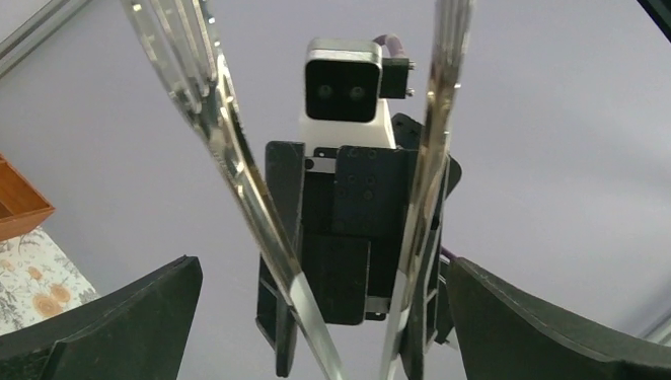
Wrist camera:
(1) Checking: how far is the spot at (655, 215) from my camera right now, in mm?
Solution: 708 millimeters
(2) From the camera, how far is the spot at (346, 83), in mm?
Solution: 241 millimeters
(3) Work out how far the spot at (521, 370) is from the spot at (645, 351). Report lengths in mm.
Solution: 26 millimeters
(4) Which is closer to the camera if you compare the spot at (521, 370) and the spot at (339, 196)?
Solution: The spot at (521, 370)
